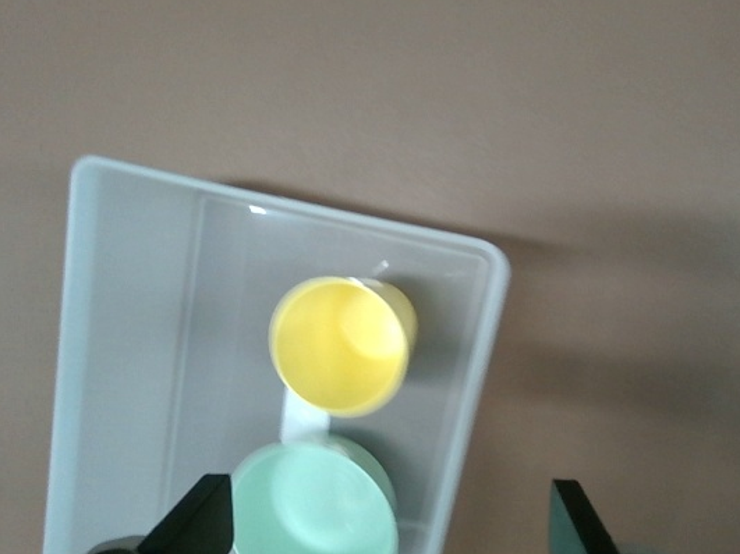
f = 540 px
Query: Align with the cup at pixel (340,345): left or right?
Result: left
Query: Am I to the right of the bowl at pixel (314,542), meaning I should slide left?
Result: Yep.
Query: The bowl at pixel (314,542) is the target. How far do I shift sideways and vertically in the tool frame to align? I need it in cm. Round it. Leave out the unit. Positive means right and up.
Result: (-8, -14)
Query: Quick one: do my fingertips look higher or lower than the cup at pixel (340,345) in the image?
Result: Lower.
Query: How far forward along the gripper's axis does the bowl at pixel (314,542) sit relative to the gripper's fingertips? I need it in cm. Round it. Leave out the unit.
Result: 24
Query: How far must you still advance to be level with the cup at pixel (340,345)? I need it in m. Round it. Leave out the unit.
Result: 0.21
